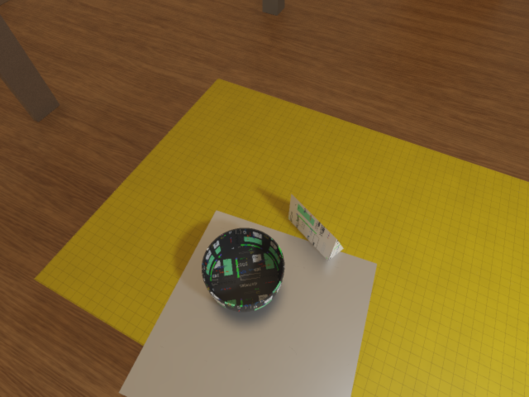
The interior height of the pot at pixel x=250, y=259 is 0.066m.
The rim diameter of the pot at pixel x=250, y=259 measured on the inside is 0.149m.
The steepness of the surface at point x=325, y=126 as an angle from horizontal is 0 deg.
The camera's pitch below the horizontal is 57 deg.
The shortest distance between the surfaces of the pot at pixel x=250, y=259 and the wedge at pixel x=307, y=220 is 0.083m.
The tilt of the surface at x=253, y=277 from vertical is 90 deg.
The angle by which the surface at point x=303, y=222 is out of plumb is 0 deg.
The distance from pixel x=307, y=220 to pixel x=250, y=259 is 0.143m.
